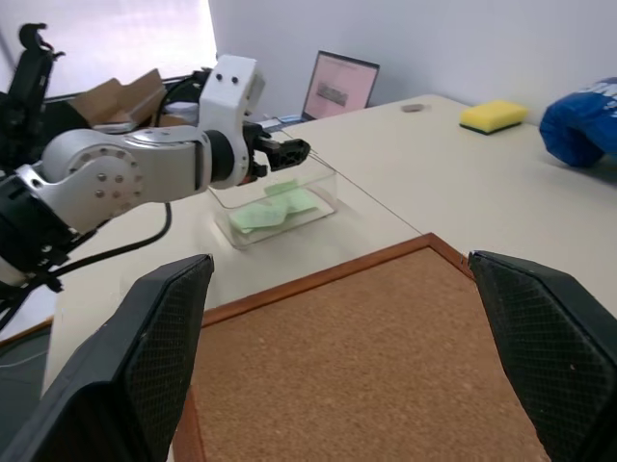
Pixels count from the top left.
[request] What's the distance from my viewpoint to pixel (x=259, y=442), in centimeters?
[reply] It's roughly 24.3cm from the lens.
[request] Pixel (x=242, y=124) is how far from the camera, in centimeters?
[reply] The depth is 38.0cm.
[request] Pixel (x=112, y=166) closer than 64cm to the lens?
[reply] yep
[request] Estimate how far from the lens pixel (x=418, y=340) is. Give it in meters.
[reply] Roughly 0.302m from the viewpoint.
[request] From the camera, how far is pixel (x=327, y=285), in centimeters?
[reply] The camera is 36.8cm from pixel (x=327, y=285).
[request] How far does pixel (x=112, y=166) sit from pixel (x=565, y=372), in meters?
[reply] The distance is about 0.275m.
